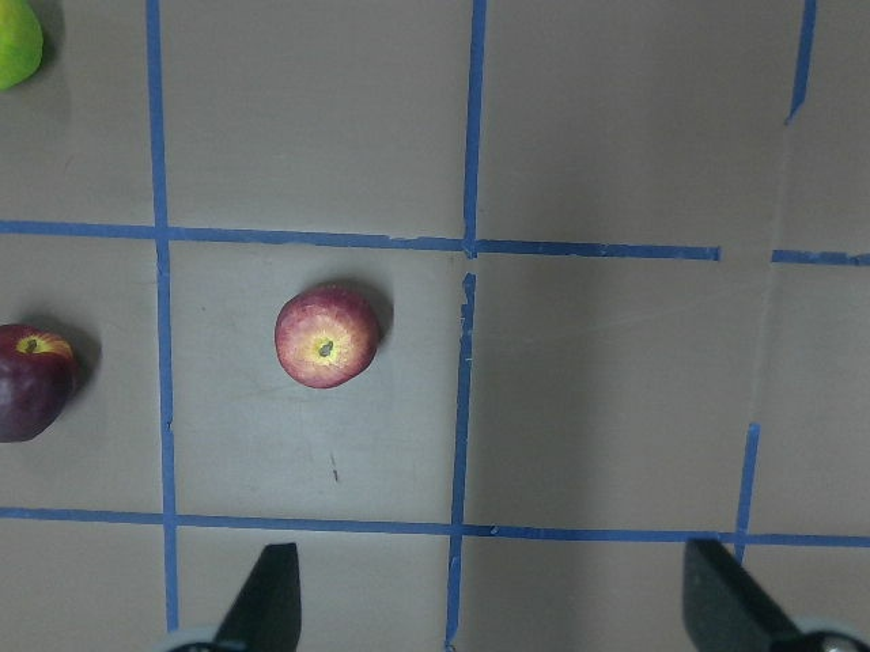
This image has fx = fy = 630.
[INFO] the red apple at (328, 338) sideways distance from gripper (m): 0.092 left
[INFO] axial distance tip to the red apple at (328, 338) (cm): 28.3
